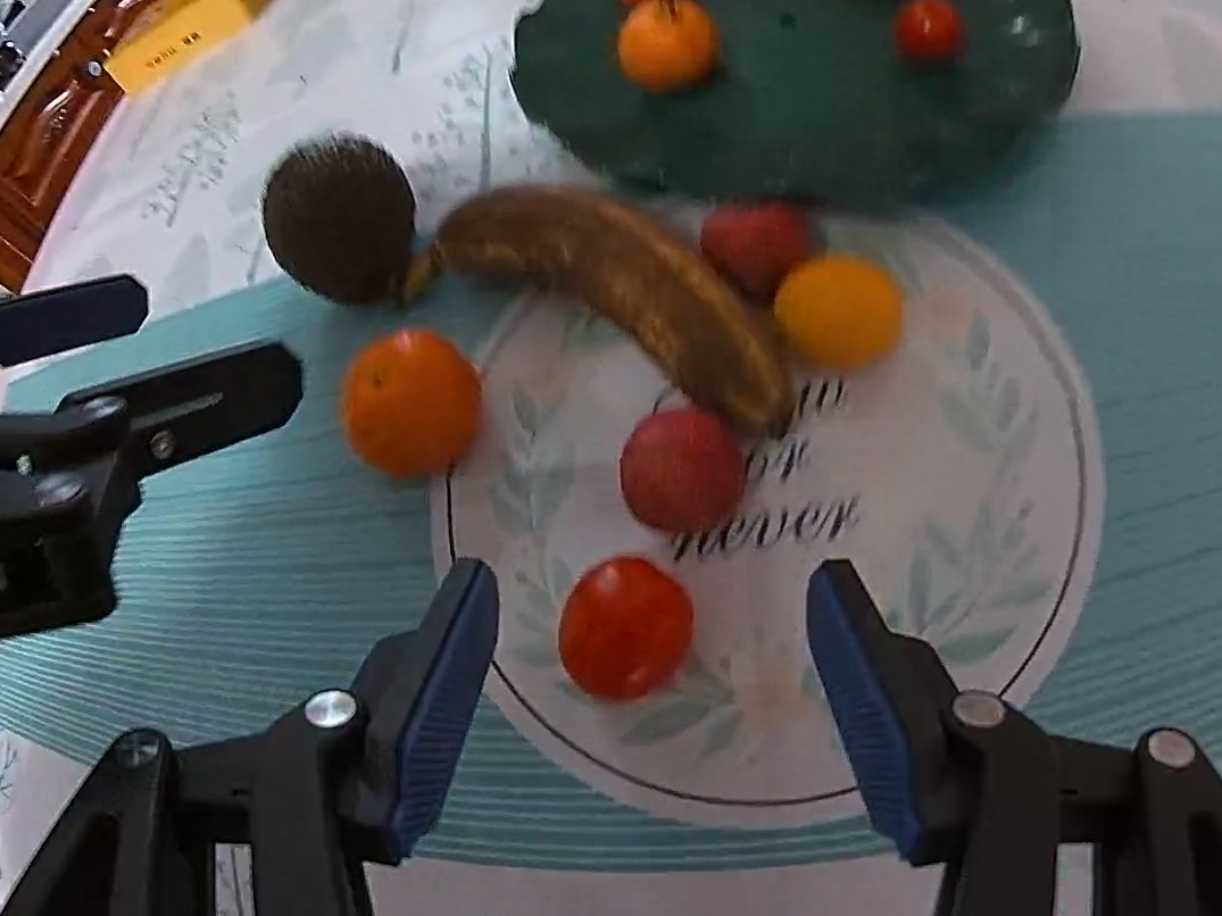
Before the grasp: does the tomato seen at <626, 617> fit within a 2.1 cm grip aperture? (Y/N) Answer: N.
Is it the banana seen at <582, 243> or the plate seen at <816, 110> that's closer to the camera? Answer: The banana.
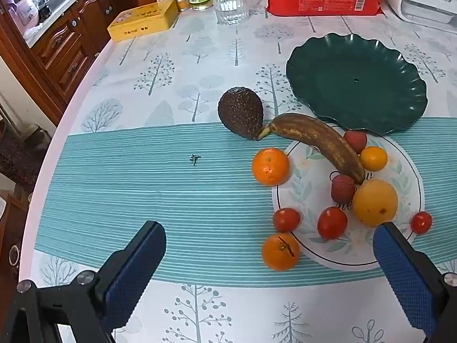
Before the grasp: does the dark avocado seen at <241, 106> fit within a 3 cm grip aperture? (Y/N) Answer: N.
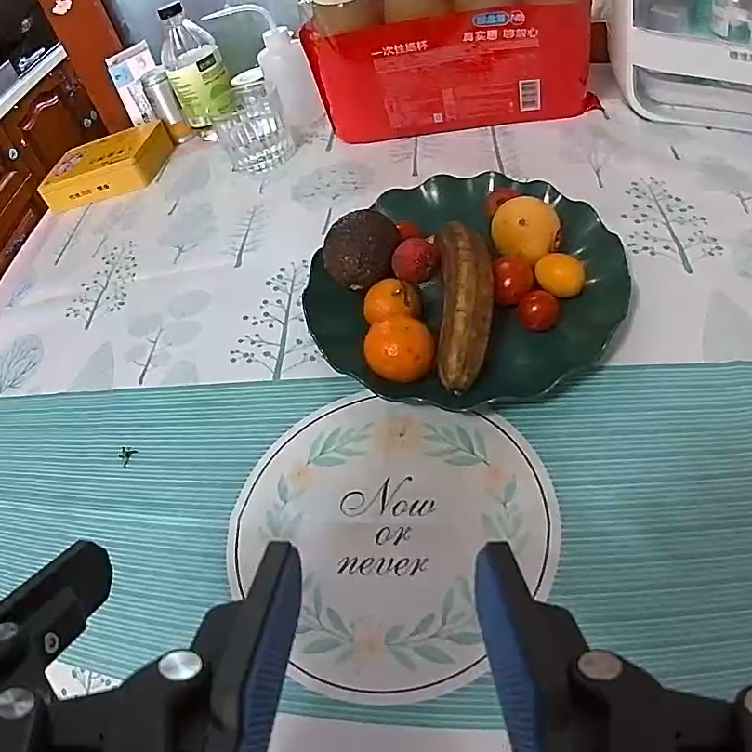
Before the grasp: does the dark round fruit seen at <362, 241> fit within a 2 cm grip aperture? (Y/N) Answer: N.
